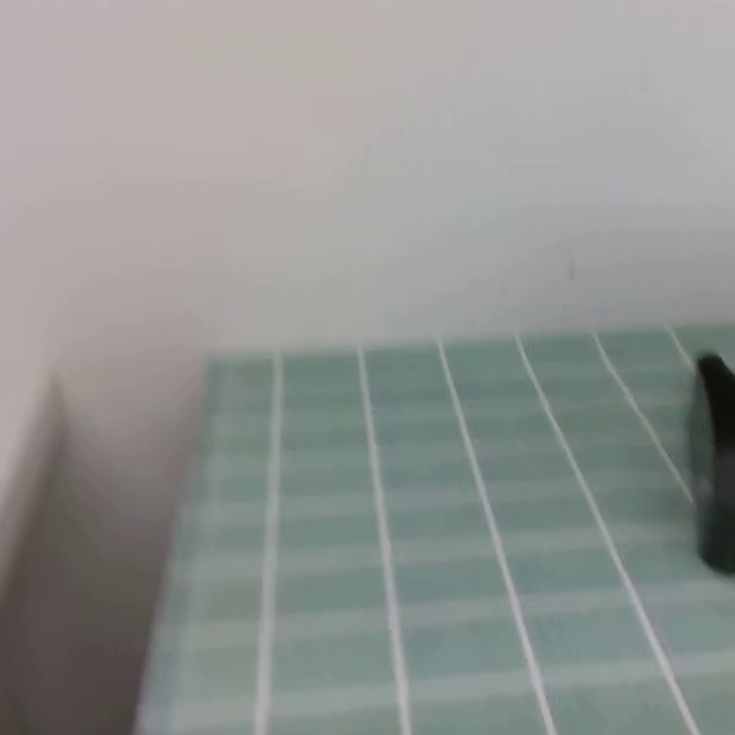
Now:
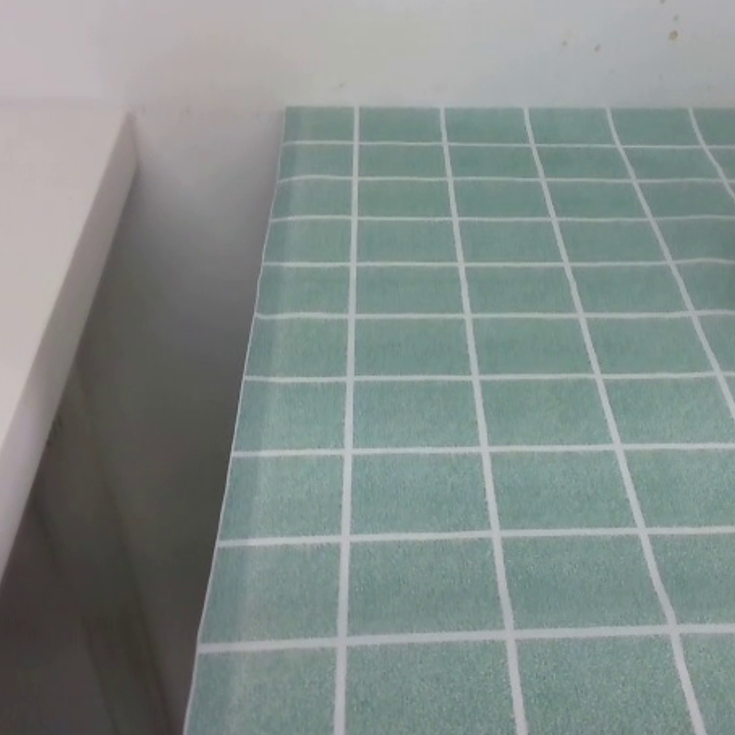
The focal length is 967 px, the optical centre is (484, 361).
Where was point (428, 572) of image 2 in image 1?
out of view
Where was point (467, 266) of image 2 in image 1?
[385, 503]
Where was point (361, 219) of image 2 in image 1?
[281, 465]
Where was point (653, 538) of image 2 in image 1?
out of view
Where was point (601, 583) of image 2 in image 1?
out of view
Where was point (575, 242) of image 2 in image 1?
[490, 470]
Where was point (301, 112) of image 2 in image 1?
[225, 362]
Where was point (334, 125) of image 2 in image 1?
[255, 371]
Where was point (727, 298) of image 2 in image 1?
[638, 516]
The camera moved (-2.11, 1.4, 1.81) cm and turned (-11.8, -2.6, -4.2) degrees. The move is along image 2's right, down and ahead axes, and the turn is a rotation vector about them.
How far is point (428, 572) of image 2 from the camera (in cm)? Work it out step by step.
In image 1: out of view, so can't triangulate
Depth by eye ≈ 33.7 cm
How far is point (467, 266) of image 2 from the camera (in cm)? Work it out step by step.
In image 1: (385, 503)
Lens distortion: small
Without the rotation = (385, 503) rotated by (11.8, 2.6, 4.2) degrees = (427, 297)
Disparity in x = 427 - 467 = -40 px
Pixels from centre = 427 - 484 = -57 px
Depth = (focal length × move right - pixels from centre × move ahead) / disparity = (967 × (-2.11) - (-57) × 1.81) / (-40) = (-2040.37 - (-103.17)) / (-40) = -1937.2 / (-40) = 48.4 cm
